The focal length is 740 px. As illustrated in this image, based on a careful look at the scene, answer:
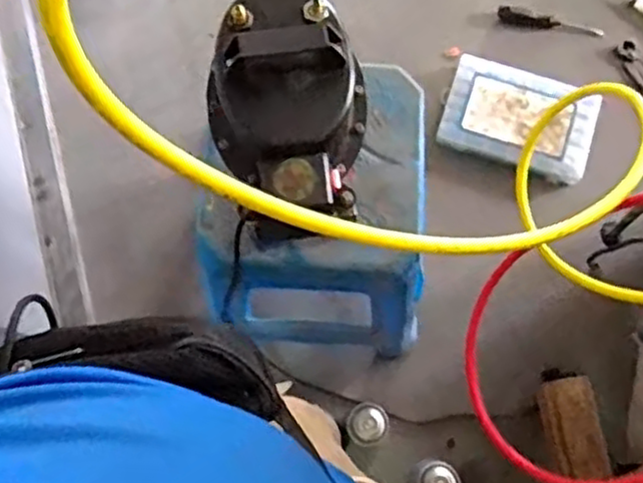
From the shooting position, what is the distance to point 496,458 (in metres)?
1.280

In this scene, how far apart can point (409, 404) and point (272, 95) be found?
0.770 m

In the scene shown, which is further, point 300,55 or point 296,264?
point 296,264

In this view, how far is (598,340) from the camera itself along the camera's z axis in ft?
4.580

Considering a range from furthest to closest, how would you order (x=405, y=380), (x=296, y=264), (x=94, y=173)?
(x=94, y=173)
(x=405, y=380)
(x=296, y=264)

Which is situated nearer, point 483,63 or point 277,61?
point 277,61

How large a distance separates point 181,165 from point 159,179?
111.2cm

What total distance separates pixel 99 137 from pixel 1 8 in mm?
280

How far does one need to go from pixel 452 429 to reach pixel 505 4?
0.856 meters

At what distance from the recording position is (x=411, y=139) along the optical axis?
0.874 meters

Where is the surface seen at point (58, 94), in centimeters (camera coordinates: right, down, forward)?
(-48.3, -27.0, 136.1)

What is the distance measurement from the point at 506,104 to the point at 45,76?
849mm

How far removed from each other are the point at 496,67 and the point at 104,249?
83.3 centimetres

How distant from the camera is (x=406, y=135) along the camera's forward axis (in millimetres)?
873

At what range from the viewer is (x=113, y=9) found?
4.937 feet

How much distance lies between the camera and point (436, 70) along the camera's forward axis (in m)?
1.452

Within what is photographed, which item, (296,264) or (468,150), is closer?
(296,264)

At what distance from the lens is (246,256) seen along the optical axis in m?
0.865

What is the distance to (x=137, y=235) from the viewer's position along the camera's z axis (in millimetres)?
1422

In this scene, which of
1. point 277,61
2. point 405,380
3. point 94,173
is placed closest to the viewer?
point 277,61

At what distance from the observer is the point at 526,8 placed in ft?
4.954

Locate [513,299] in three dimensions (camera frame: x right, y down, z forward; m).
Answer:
(0.370, 0.111, 1.417)

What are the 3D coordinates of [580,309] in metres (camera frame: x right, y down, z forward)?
(0.499, 0.130, 1.412)
